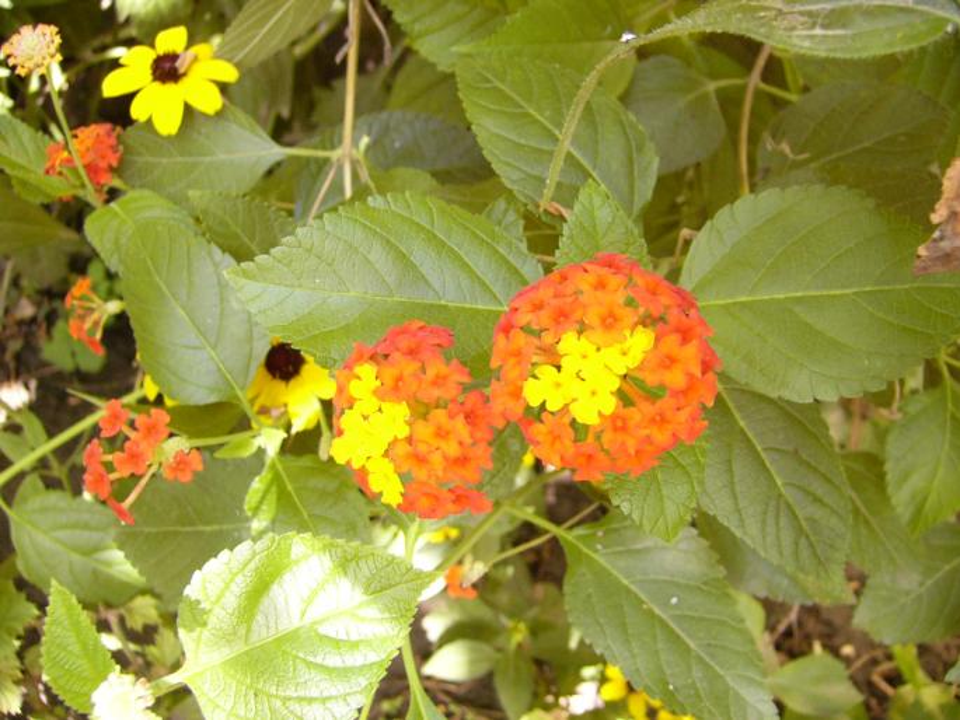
> How wide does the white flower at (x=122, y=699) measure? [cm] Just the number.
1.2
> The orange and yellow flower cluster at (x=603, y=369) less wide than 10 centimetres?
yes
> Give the true size of the green leaf at (x=386, y=276) along its longest axis. [cm] Just the number.
6.5
